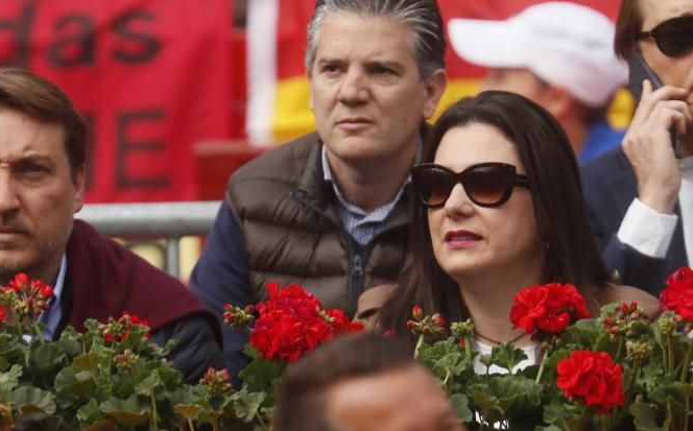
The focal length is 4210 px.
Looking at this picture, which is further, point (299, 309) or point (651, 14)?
point (651, 14)

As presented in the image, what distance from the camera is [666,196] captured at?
34.6 ft

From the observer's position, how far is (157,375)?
28.1ft

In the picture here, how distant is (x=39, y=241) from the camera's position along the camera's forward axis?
1016 cm

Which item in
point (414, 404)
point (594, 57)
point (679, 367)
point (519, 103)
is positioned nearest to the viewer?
point (414, 404)

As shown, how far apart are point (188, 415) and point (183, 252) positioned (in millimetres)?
7712

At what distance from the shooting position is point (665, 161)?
10629 millimetres

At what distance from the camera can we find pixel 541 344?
8.77 metres

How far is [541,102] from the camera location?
15622 mm

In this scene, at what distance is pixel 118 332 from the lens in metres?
8.92

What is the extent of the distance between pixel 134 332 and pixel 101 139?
883 centimetres

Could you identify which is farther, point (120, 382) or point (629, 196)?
point (629, 196)

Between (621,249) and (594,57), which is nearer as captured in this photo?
(621,249)

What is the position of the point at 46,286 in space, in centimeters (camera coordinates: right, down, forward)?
(-65, 15, 914)

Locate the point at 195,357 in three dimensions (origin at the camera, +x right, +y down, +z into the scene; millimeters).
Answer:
(-355, 334, 9901)

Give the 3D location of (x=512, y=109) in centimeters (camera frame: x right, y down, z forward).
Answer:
(39, -25, 991)

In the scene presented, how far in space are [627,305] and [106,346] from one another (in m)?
1.10

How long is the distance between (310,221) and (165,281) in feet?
2.69

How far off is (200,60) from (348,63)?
6661 mm

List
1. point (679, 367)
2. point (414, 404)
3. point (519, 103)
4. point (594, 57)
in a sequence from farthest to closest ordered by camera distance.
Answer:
point (594, 57), point (519, 103), point (679, 367), point (414, 404)

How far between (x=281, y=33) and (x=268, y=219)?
593 cm

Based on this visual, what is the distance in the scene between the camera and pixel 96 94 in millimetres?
17789

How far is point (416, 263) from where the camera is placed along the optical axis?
33.1 ft
